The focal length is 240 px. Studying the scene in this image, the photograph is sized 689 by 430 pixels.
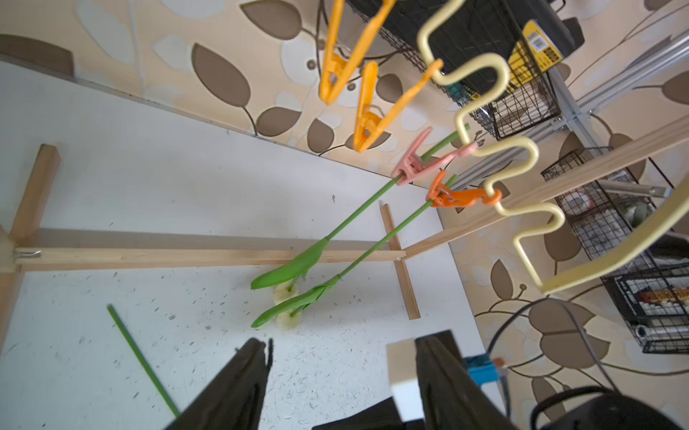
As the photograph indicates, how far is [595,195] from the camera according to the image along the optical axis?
1.596 ft

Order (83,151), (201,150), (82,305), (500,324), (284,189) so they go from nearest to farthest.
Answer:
(82,305), (83,151), (201,150), (284,189), (500,324)

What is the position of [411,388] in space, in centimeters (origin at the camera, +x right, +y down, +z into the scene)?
(3.9, 9.4, 13.9)

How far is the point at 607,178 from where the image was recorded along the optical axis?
55.3 cm

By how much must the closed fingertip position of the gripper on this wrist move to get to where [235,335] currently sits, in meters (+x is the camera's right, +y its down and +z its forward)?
(-0.154, 0.111, 0.247)

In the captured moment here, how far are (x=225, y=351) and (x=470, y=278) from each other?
0.758m

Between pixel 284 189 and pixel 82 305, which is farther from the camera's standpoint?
pixel 284 189

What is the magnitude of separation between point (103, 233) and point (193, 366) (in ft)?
0.638

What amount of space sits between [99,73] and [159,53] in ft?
0.339

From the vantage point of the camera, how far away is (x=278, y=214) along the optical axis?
1.521ft

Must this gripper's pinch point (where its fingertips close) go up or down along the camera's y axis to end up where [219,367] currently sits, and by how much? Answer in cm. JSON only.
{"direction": "down", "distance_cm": 13.9}

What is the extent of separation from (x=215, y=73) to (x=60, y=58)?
0.207 meters

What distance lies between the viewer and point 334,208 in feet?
1.820

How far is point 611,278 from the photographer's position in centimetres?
45.7

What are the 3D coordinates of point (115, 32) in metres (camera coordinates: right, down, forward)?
(-0.322, -0.241, 0.337)

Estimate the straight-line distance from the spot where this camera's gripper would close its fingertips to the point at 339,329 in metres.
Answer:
0.373

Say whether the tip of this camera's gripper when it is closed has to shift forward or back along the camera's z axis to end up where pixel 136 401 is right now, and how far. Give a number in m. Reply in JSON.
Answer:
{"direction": "forward", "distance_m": 0.168}

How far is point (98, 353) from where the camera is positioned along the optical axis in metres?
0.261

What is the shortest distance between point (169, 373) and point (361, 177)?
53.1cm

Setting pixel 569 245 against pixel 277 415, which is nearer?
pixel 277 415

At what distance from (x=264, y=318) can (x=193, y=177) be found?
245 mm

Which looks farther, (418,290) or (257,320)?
(418,290)

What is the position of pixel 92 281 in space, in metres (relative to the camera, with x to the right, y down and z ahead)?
(-0.295, 0.074, 0.282)

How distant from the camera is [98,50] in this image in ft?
1.155

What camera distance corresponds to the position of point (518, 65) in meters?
0.274

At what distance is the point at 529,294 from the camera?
2.216 ft

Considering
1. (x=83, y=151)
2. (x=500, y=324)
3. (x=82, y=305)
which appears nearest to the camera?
(x=82, y=305)
